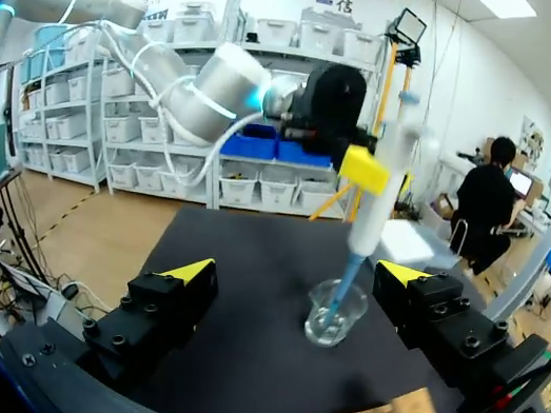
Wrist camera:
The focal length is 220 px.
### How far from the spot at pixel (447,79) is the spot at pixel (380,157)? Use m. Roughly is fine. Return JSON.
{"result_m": 2.72}

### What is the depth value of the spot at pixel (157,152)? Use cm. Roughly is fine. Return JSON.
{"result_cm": 183}

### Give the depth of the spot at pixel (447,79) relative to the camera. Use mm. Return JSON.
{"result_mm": 1631}

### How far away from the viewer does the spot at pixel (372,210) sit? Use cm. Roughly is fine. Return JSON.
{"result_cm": 17}

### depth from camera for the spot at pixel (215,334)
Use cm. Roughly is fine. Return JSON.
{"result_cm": 26}

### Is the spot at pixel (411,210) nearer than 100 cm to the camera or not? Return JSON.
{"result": false}

